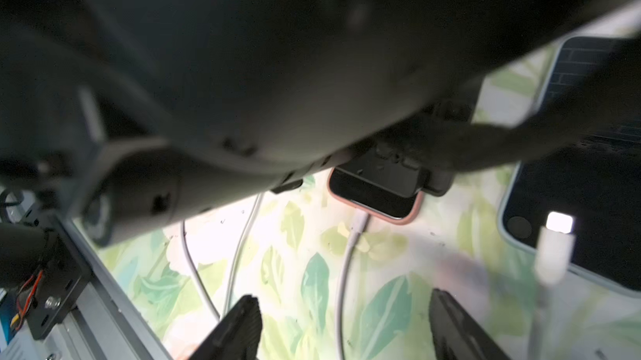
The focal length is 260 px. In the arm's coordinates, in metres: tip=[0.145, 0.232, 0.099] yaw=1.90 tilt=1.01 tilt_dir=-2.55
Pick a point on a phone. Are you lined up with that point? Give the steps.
Phone: pixel (395, 208)
Spot straight below the gripper: (393, 304)
Error right in the image: about 0.008 m
Error up in the image: about 0.057 m
Image right, in the arm's axes = (cos(yaw), sin(yaw)) = (cos(1.90), sin(1.90)) = (-0.323, 0.946)
Image up, in the arm's axes = (-sin(yaw), cos(yaw)) = (-0.946, -0.323)
Move = error right * image right + error up * image up = 0.008 * (-0.323, 0.946) + 0.057 * (-0.946, -0.323) = (-0.057, -0.011) m
Goal = tip + move = (0.145, 0.232) + (-0.057, -0.011) = (0.088, 0.221) m
Distance to move = sqrt((-0.057)^2 + (-0.011)^2) = 0.058 m
Lined up (within 0.02 m)? 0.058 >= 0.02, so no
